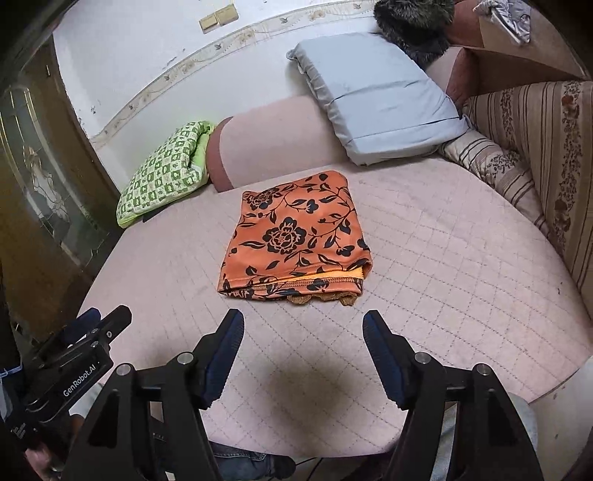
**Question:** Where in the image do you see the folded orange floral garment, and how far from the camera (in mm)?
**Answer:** (x=292, y=241), 381 mm

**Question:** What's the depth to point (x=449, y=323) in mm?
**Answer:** 235 mm

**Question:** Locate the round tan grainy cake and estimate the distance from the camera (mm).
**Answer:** I don't see the round tan grainy cake anywhere in the frame.

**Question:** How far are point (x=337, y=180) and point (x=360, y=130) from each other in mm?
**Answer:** 184 mm

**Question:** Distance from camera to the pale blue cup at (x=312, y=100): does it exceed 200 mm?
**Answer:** This image doesn't seem to have a pale blue cup in it.

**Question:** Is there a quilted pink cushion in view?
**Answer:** Yep

